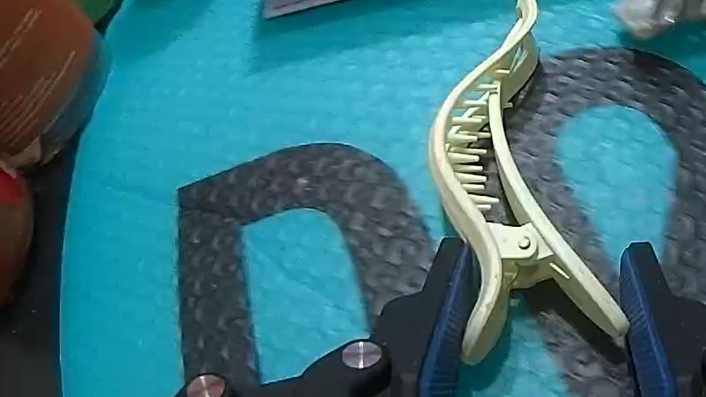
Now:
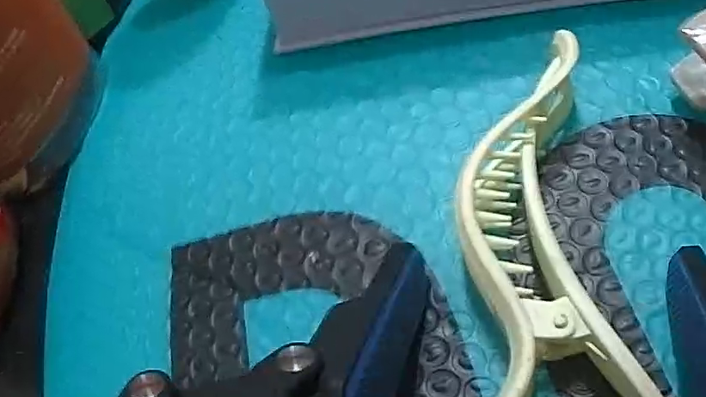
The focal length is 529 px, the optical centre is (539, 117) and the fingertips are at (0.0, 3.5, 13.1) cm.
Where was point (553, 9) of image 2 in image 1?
out of view
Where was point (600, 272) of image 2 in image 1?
[553, 178]
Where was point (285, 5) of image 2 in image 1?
out of view
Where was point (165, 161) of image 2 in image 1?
[169, 118]
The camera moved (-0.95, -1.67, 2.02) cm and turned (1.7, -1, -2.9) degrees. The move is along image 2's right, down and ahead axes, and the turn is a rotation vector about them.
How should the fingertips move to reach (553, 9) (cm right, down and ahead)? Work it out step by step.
In image 1: out of view, so can't triangulate
Depth ~ 18.7 cm
Right of the camera = (x - centre x) * depth / focal length = (553 - 539) * 18.7 / 529 = 0.5 cm
Down from the camera = (y - centre y) * depth / focal length = (9 - 117) * 18.7 / 529 = -3.8 cm
From the fingertips = (right, down, depth) - fingertips = (0.5, -3.8, 18.7) - (0.0, 3.5, 13.1) = (0.5, -7.3, 5.6) cm
Between the fingers? no
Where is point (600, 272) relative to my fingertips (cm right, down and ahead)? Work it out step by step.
In image 1: (553, 178)
Lens distortion: small
Without the rotation = (553, 178) rotated by (-1.7, 1, 2.9) degrees = (559, 195)
Parallax in y = 195 - 272 = -77 px
Pixels from centre = 195 - 117 = 78 px
Depth = (focal length * move down - pixels from centre * move ahead) / parallax = (529 * (-1.67) - 78 * 2.02) / (-77) = (-883.43 - 157.56) / (-77) = -1040.99 / (-77) = 13.5 cm
Right of the camera ~ 1.6 cm
Down from the camera ~ 4.1 cm
From the fingertips = (right, down, depth) - fingertips = (1.6, 4.1, 13.5) - (0.0, 3.5, 13.1) = (1.6, 0.6, 0.4) cm
Between the fingers? yes
